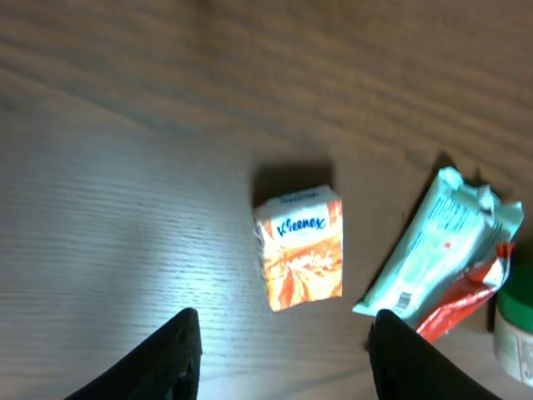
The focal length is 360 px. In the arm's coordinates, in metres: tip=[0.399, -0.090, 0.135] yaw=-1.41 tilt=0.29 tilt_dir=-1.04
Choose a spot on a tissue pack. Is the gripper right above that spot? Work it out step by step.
Tissue pack: at (301, 247)
Spot straight below the gripper: (221, 177)
Gap right in the image ≈ 0.043 m
Gap up in the image ≈ -0.036 m
Image right, in the arm's axes = (cos(yaw), sin(yaw)) = (cos(-1.41), sin(-1.41)) = (0.160, -0.987)
Image up, in the arm's axes = (-sin(yaw), cos(yaw)) = (0.987, 0.160)
Move = gap right × image right + gap up × image up = 0.043 × (0.160, -0.987) + (-0.036) × (0.987, 0.160) = (-0.029, -0.048) m
New position = tip + move = (0.399, -0.090) + (-0.029, -0.048) = (0.370, -0.138) m
Distance to move = √((-0.029)² + (-0.048)²) = 0.056 m
Lined up (within 0.02 m)? 0.056 ≥ 0.02, so no
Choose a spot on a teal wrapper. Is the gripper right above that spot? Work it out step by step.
Teal wrapper: at (438, 255)
Spot straight below the gripper: (221, 177)
Gap right in the image ≈ 0.150 m
Gap up in the image ≈ -0.061 m
Image right, in the arm's axes = (cos(yaw), sin(yaw)) = (cos(-1.41), sin(-1.41)) = (0.160, -0.987)
Image up, in the arm's axes = (-sin(yaw), cos(yaw)) = (0.987, 0.160)
Move = gap right × image right + gap up × image up = 0.150 × (0.160, -0.987) + (-0.061) × (0.987, 0.160) = (-0.036, -0.158) m
New position = tip + move = (0.399, -0.090) + (-0.036, -0.158) = (0.363, -0.248) m
Distance to move = √((-0.036)² + (-0.158)²) = 0.162 m
Lined up (within 0.02 m)? 0.162 ≥ 0.02, so no
